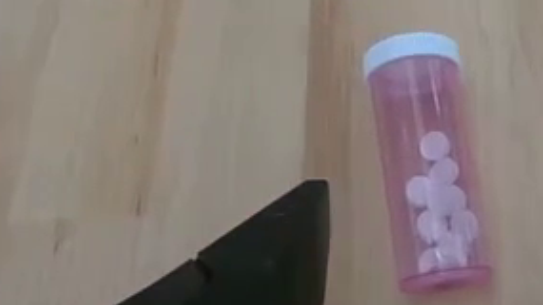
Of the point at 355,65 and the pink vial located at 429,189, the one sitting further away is the point at 355,65.
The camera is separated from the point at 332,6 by 19.6 cm.
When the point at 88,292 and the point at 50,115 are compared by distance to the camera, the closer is the point at 88,292.
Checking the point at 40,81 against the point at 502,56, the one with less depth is the point at 502,56.
